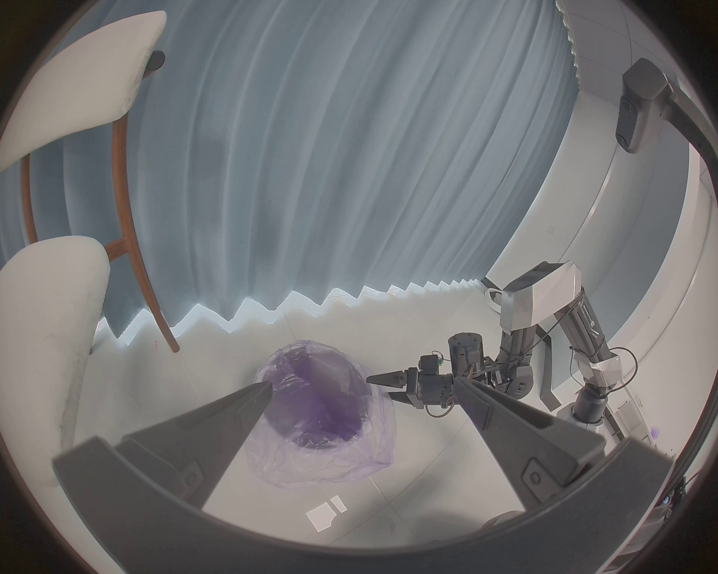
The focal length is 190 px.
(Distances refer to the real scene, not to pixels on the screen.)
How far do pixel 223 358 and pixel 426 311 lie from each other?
1.031 meters

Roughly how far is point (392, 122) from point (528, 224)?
1.879 metres

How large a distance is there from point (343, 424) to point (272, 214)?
1.795ft

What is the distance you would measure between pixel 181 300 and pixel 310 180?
0.560m

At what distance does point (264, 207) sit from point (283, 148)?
0.569 feet

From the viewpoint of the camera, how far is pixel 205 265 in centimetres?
48.8

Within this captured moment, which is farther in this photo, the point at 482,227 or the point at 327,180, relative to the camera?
the point at 482,227

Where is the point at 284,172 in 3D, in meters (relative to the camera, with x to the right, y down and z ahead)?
(-0.194, -0.300, 0.438)

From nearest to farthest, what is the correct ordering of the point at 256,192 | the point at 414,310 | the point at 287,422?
the point at 287,422, the point at 256,192, the point at 414,310

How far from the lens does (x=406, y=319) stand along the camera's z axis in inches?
39.42

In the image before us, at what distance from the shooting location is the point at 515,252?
1619 millimetres

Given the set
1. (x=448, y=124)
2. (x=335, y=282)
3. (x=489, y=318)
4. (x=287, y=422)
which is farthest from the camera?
(x=489, y=318)

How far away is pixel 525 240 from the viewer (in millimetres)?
1515

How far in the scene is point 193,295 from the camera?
55.1cm

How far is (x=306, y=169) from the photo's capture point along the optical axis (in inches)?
18.84

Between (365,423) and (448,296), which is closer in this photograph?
(365,423)

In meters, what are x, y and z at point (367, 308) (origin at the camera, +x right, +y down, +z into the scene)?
(0.043, 0.103, 0.963)

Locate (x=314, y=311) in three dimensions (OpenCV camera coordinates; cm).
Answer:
(-19.1, 10.2, 82.3)

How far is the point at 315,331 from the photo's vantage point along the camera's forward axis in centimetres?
74.2

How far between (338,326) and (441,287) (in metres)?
1.002

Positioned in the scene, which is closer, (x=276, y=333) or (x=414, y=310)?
(x=276, y=333)

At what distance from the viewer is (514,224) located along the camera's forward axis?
4.801ft

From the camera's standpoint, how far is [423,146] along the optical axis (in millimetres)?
578
